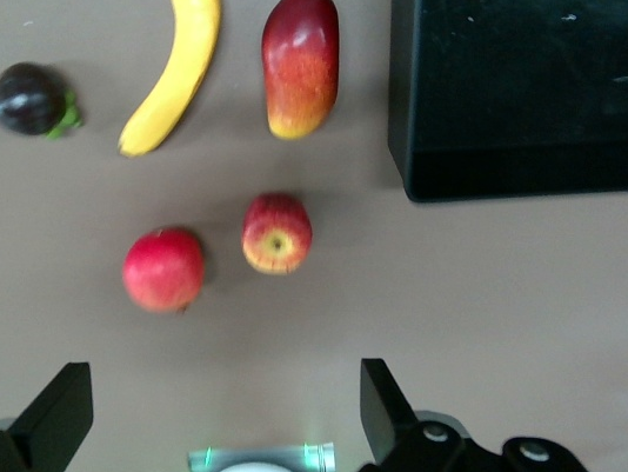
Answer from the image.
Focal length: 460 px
How close are the fingertips to the apple at (x=275, y=237), distance-wise?
A: 0.171 m B: 0.249 m
Answer:
B: 0.249 m
